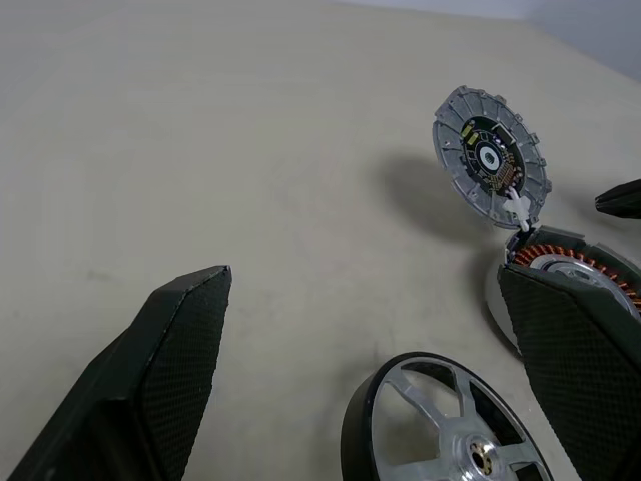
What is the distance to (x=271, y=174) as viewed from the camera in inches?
8.61

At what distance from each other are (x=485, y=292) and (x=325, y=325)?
8.5cm

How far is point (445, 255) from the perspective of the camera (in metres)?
0.205

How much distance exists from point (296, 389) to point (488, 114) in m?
0.171

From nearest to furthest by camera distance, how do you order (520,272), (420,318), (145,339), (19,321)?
(145,339)
(520,272)
(19,321)
(420,318)

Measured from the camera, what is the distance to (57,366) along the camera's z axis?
0.121 metres

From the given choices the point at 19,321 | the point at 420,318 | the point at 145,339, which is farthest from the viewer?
the point at 420,318

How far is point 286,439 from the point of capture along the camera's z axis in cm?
12.4

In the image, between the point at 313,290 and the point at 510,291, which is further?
the point at 313,290

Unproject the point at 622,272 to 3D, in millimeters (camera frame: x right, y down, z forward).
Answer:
(148, 15, 191)

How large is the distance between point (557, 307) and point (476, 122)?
15.3cm

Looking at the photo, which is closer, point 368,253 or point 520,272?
point 520,272

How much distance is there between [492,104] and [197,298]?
19.9 centimetres

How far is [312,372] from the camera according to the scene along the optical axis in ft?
0.468

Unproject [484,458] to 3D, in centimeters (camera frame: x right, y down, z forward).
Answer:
(4.8, 6.4, 11.5)

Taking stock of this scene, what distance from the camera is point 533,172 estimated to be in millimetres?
210

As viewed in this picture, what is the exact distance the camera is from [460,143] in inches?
7.64

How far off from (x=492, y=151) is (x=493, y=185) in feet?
0.075

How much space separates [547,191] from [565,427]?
0.549 ft

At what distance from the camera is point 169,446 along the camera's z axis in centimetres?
6.4

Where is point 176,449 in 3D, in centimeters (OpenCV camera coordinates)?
(-2.5, 3.6, 6.7)

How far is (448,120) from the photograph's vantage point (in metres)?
0.195

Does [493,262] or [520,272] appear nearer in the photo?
[520,272]
